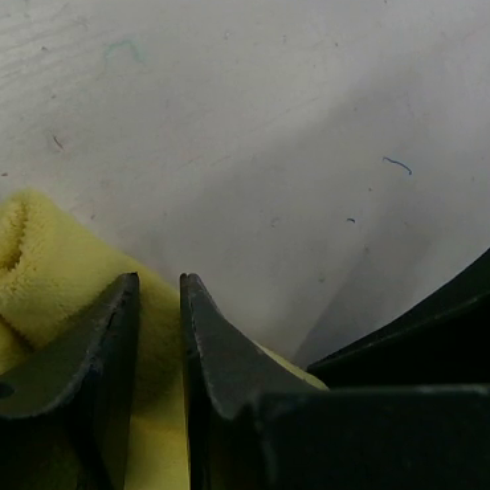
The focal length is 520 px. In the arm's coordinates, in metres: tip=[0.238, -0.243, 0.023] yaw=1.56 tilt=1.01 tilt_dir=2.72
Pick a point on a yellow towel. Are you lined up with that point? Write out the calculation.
Yellow towel: at (31, 268)
Going straight down, the gripper lands at: (152, 280)
Error right in the picture ≈ -0.039 m
Error up in the picture ≈ 0.007 m
Picture right, in the arm's axes = (cos(yaw), sin(yaw)) = (cos(1.56), sin(1.56)) = (0.011, 1.000)
Picture up, in the arm's axes = (-sin(yaw), cos(yaw)) = (-1.000, 0.011)
Move = error right * picture right + error up * picture up = -0.039 * (0.011, 1.000) + 0.007 * (-1.000, 0.011) = (-0.007, -0.039) m
Goal = tip + move = (0.238, -0.243) + (-0.007, -0.039) = (0.231, -0.282) m
Distance to move = sqrt((-0.007)^2 + (-0.039)^2) = 0.040 m
Lined up (within 0.02 m)? 0.040 >= 0.02, so no
